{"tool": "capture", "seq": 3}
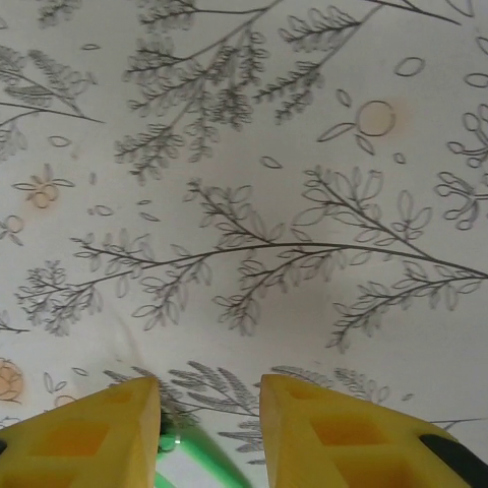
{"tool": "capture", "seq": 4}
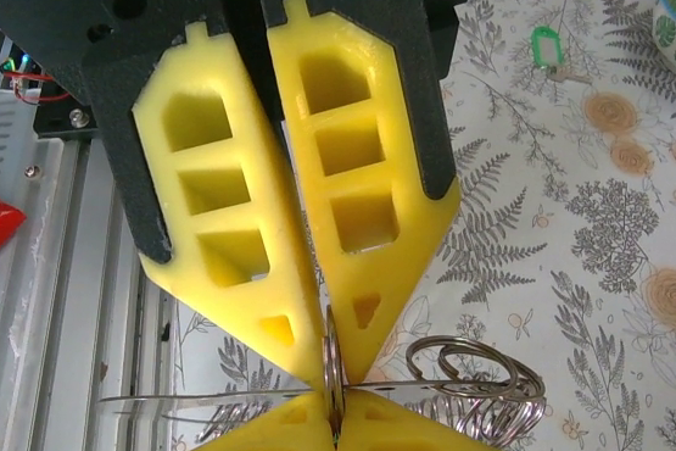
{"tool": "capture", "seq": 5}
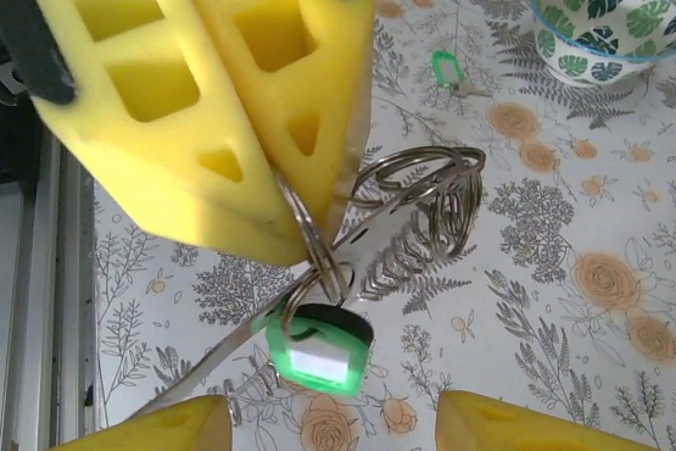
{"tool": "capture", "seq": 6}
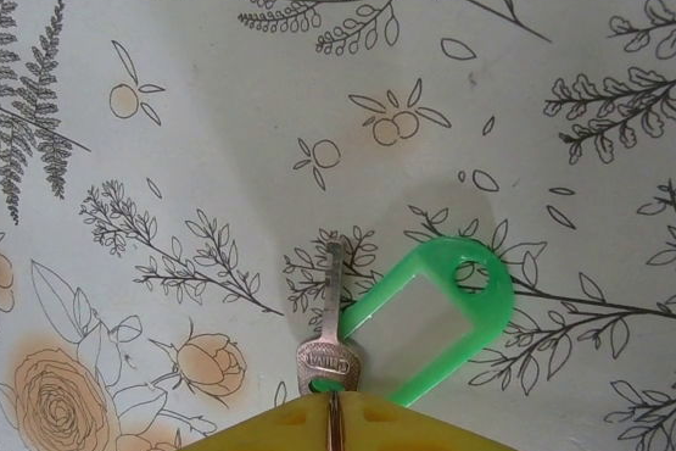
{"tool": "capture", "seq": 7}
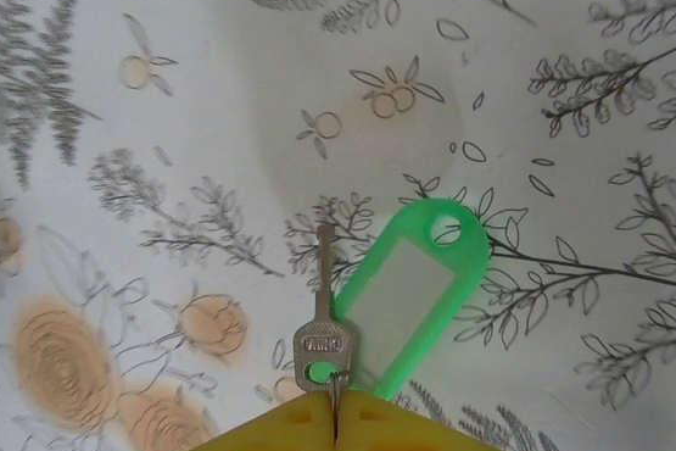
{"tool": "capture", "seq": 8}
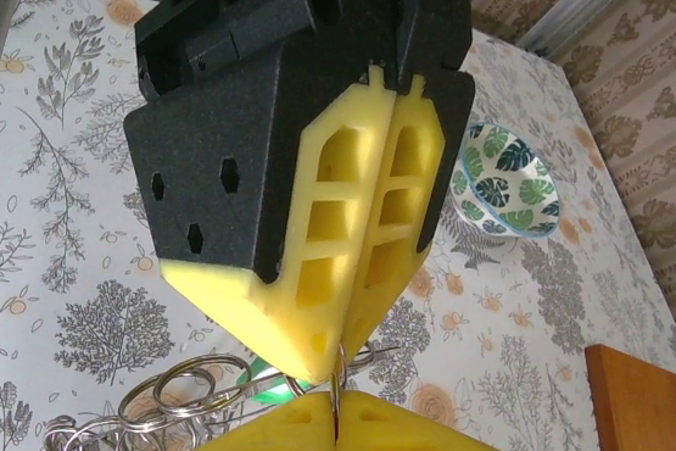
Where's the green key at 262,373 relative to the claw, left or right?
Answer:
Left.
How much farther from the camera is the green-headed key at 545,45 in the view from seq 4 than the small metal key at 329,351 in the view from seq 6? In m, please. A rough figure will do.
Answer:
0.29 m.
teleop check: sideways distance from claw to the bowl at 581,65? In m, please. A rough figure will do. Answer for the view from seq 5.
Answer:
Right by 0.20 m.
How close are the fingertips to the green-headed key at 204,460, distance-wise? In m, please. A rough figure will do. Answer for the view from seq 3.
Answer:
0.05 m.
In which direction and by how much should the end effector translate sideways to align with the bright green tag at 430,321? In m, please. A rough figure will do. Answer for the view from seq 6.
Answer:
Right by 0.02 m.
